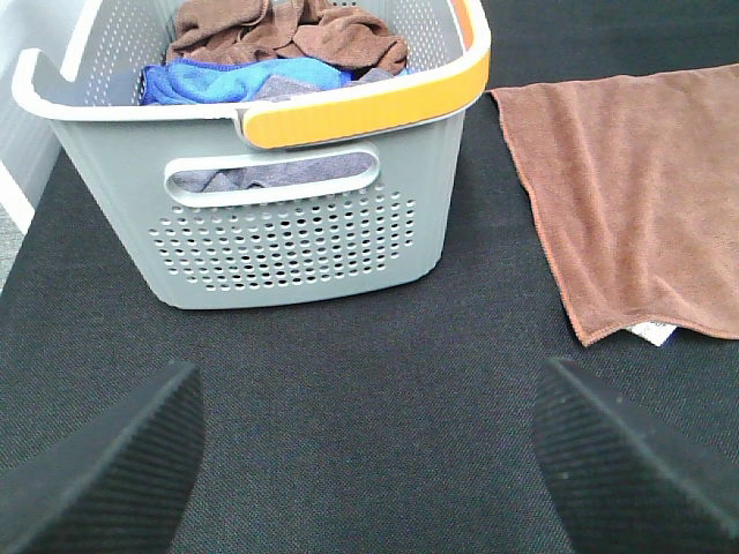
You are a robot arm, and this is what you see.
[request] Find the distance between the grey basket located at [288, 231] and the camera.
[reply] approximately 36.7 centimetres
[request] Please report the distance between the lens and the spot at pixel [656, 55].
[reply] approximately 64.4 centimetres
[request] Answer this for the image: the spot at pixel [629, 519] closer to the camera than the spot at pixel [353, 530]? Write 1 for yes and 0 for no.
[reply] 1
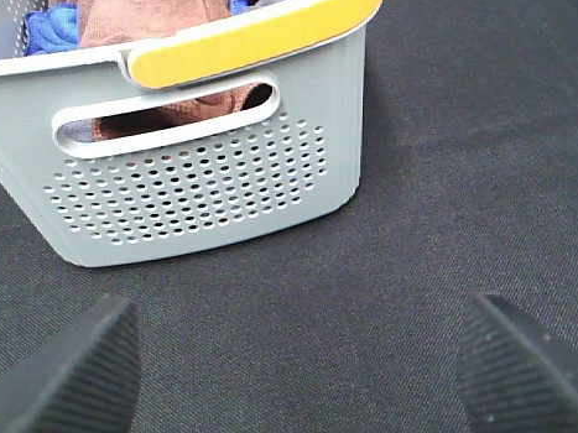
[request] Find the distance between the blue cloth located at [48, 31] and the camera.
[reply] approximately 49.0 centimetres
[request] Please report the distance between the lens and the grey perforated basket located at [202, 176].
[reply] approximately 37.3 centimetres
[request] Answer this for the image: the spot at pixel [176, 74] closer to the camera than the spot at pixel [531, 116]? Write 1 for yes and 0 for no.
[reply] 1
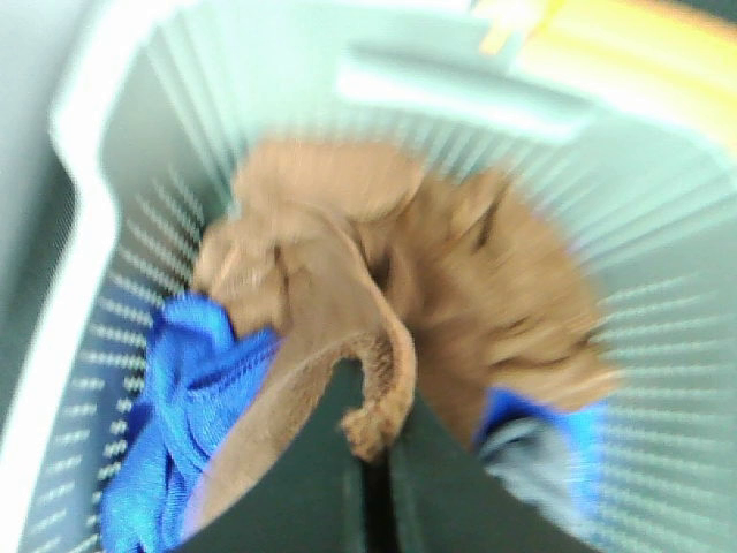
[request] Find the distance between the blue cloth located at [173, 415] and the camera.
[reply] approximately 27.7 centimetres
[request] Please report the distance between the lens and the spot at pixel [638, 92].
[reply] approximately 23.4 centimetres
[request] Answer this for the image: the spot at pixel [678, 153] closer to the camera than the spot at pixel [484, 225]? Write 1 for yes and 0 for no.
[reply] 1
